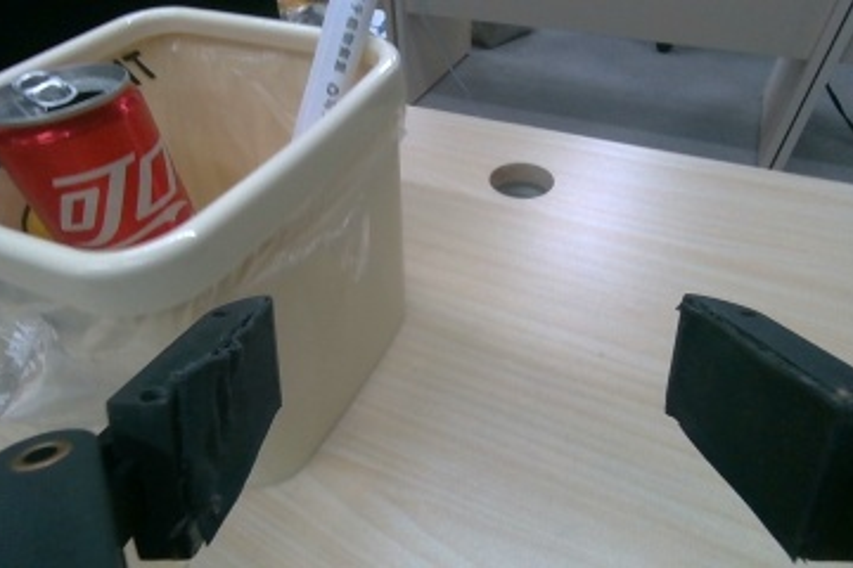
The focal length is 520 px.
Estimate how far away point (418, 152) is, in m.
0.442
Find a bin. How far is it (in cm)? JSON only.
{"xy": [316, 237], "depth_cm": 18.6}
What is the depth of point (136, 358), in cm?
15.6
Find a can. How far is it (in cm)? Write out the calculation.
Position in the image: (91, 147)
Edges: (20, 190), (155, 122)
Size in pixels = √((155 − 20)² + (190 − 122)²) = 151 px
Real size ≈ 5.5 cm
Distance = focal length × real size / size in pixels = 520 × 5.5 / 151 = 18.9 cm
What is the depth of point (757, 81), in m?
1.900
